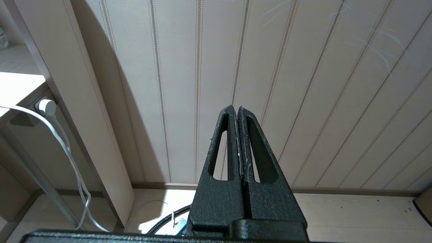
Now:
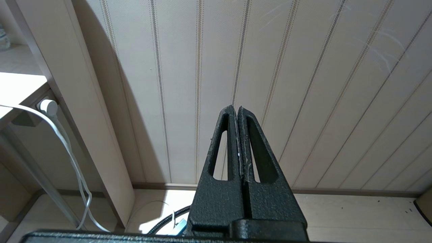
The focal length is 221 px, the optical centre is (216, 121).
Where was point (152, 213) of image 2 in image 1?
[152, 212]
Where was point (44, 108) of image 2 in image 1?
[43, 108]
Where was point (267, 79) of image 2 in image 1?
[267, 79]
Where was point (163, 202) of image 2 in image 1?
[163, 201]
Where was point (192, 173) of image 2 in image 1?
[192, 173]
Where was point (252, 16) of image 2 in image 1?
[251, 15]
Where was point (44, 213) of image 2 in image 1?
[43, 213]
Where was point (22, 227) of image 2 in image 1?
[22, 227]
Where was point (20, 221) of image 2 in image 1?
[19, 221]
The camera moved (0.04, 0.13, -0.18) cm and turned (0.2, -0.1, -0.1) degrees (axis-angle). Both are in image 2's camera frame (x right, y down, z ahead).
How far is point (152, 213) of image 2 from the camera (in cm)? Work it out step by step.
Match in image 1: (152, 212)
Lens distortion: small
With the camera's turn undone = (152, 212) rotated by (-0.2, 0.1, 0.1) degrees = (152, 213)
Parallax in x = 152 - 152 = 0 px, too small to triangulate
Depth by eye ~ 102.4 cm
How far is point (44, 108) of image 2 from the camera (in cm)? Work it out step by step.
Match in image 1: (43, 108)
Lens distortion: small
With the camera's turn undone = (43, 108) rotated by (-0.2, 0.1, 0.1) degrees = (44, 108)
Parallax in x = 44 - 44 = 0 px, too small to triangulate
Depth by eye ~ 45.4 cm
